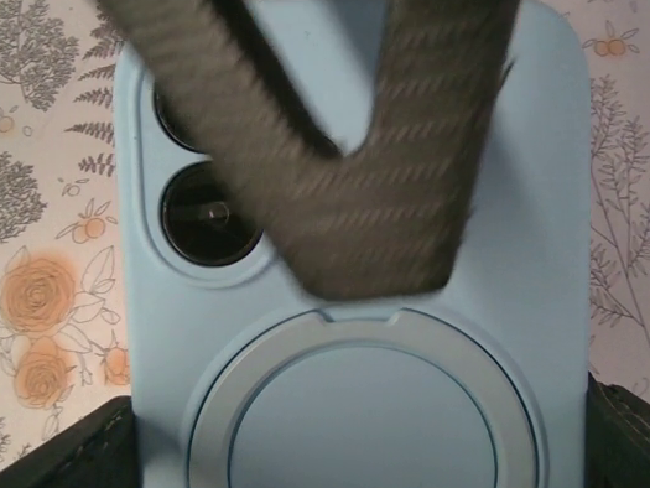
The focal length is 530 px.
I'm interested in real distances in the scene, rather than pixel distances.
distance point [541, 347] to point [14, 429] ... 26.9 cm
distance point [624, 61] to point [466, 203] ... 28.7 cm
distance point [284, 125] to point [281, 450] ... 5.6 cm
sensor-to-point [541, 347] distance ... 8.2 cm
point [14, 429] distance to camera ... 26.4 cm
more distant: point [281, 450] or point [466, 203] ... point [281, 450]
